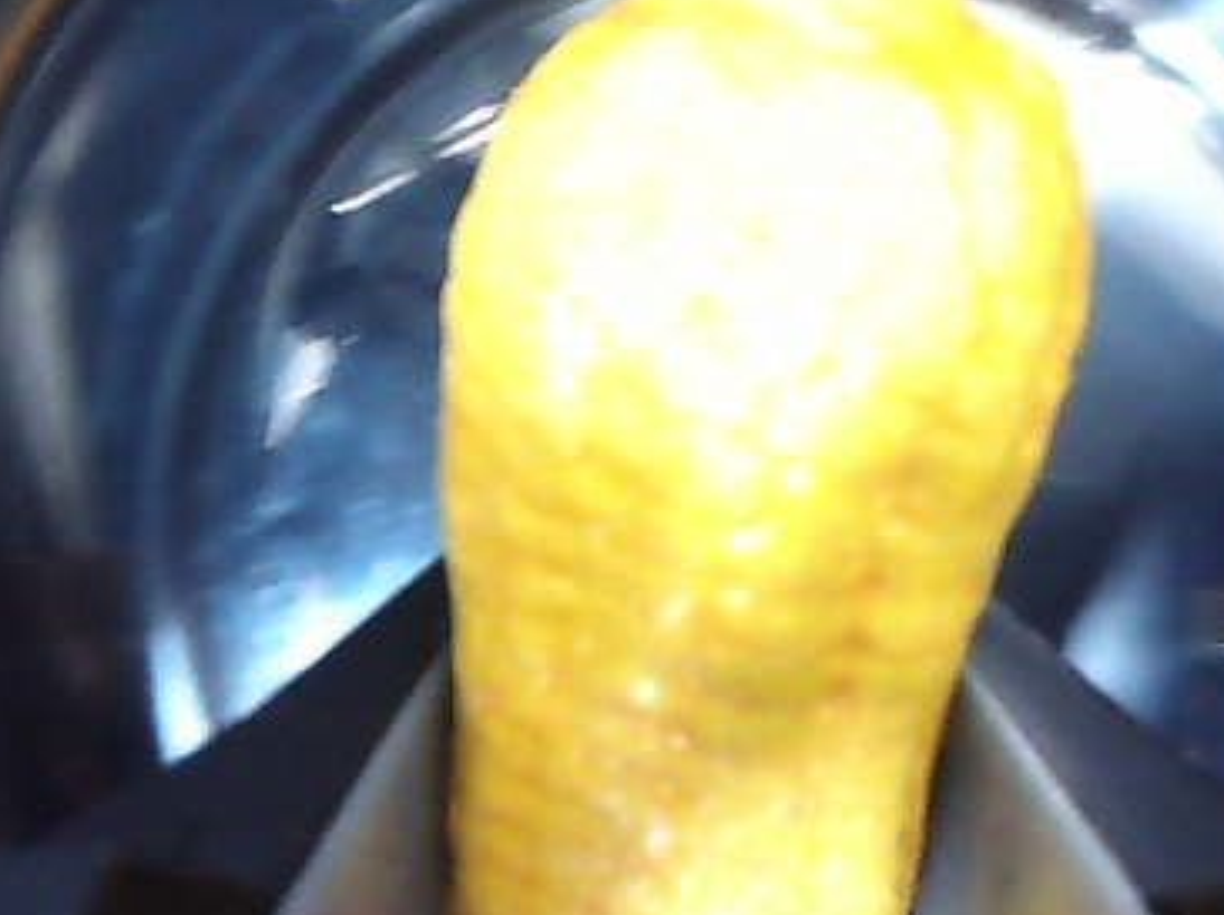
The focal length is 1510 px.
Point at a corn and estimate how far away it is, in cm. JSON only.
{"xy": [749, 501], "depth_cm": 8.4}
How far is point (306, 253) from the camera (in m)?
0.172
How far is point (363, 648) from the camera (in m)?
0.106
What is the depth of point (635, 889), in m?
0.093
